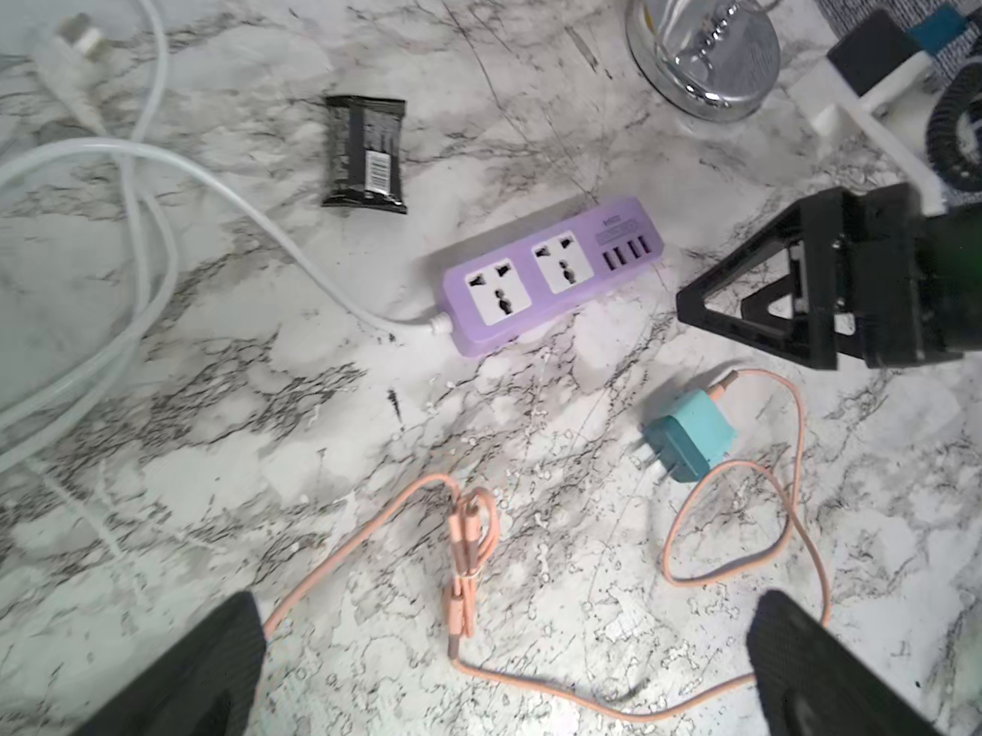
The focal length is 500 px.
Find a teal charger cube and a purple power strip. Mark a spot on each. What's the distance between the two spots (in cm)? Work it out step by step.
Teal charger cube: pixel (693, 436), depth ≈ 31.8 cm
Purple power strip: pixel (533, 279), depth ≈ 31.6 cm
Gap in the image plane ≈ 13.6 cm
Depth gap = 31.8 - 31.6 = 0.2 cm
Total distance = sqrt(gap in the image plane^2 + depth gap^2) = sqrt(13.6^2 + 0.2^2) = 13.6 cm
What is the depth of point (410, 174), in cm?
34.7
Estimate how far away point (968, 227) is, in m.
0.182
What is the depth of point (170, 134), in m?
0.315
